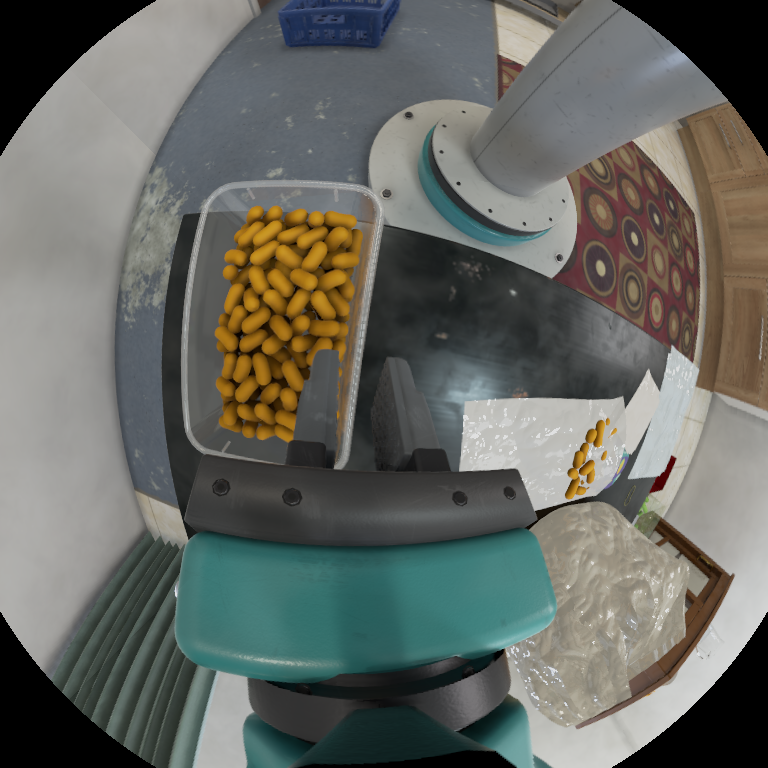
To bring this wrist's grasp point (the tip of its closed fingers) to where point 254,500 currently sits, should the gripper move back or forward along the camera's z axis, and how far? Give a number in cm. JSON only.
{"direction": "back", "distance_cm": 7.8}

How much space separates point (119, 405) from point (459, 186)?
1029mm

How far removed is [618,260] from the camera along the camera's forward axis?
0.551 metres

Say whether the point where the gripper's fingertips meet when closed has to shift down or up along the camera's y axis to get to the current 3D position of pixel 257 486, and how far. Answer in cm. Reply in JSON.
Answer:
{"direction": "down", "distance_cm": 2.4}

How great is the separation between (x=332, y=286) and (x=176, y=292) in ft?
0.541

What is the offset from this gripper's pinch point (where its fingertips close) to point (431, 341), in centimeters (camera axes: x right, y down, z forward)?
(5.4, -3.7, 9.7)

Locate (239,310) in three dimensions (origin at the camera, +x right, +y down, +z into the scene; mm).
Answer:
(-105, -53, 171)

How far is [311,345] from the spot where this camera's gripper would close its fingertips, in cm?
8.1

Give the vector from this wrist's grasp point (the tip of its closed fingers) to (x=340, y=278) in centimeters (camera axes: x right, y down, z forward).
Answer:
(-1.7, -7.4, 4.5)

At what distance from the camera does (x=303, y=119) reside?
1.352 feet

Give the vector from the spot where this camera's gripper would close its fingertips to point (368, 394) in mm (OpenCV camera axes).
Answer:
(0, 9, 103)

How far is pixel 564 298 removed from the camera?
228 millimetres

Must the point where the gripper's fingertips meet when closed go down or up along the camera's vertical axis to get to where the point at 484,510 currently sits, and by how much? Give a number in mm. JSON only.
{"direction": "down", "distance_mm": 34}

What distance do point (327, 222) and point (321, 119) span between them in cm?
59.4

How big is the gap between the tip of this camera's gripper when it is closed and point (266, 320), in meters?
0.101

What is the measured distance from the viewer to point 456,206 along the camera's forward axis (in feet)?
1.359

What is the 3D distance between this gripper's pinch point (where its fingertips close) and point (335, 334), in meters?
0.070

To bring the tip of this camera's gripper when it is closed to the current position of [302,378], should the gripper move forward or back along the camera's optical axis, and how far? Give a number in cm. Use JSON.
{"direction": "forward", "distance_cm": 6.5}

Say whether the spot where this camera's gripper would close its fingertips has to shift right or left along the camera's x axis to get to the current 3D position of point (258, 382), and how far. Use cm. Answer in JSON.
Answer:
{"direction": "left", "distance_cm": 8.1}

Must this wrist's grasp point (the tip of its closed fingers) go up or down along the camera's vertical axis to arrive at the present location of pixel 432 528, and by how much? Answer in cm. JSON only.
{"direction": "down", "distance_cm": 3.5}
